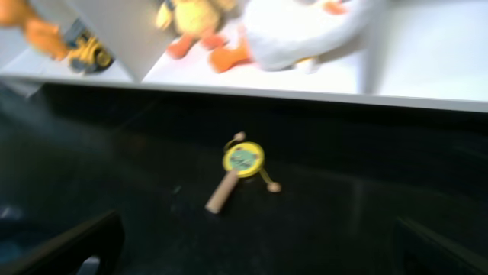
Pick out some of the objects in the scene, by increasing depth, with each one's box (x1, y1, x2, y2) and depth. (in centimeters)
- white shelf: [378, 0, 488, 104], 23.9 cm
- white plush duck: [210, 0, 374, 73], 24.3 cm
- white shelf: [143, 20, 364, 99], 25.4 cm
- yellow rattle drum: [206, 132, 281, 214], 33.2 cm
- yellow plush duck: [156, 0, 236, 59], 35.3 cm
- yellow toy truck: [64, 19, 114, 74], 40.2 cm
- orange plush toy: [0, 0, 69, 60], 49.6 cm
- white shelf: [0, 48, 133, 86], 55.3 cm

